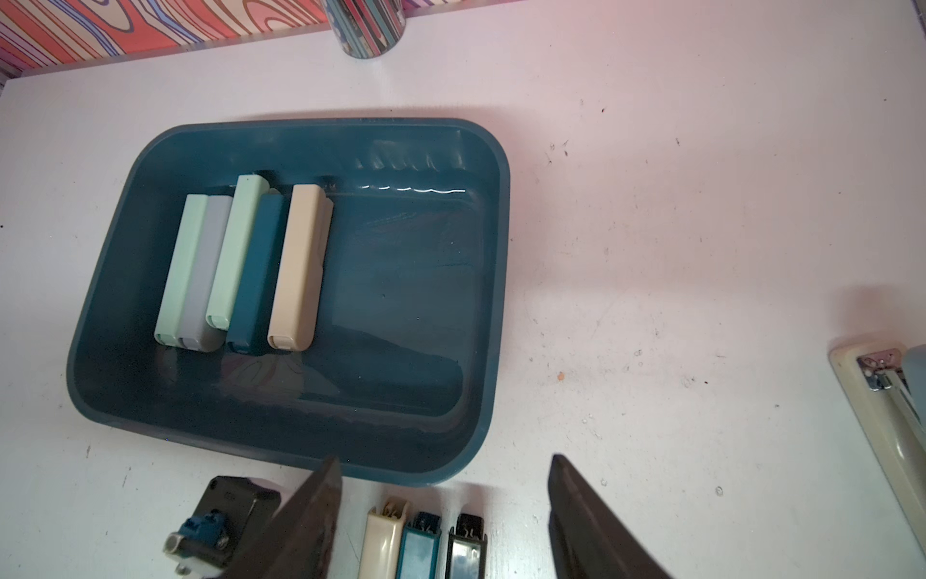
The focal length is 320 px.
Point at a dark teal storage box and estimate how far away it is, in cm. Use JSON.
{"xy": [384, 399], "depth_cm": 28.5}
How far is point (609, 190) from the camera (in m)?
0.295
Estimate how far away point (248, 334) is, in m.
0.283
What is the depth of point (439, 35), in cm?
36.7
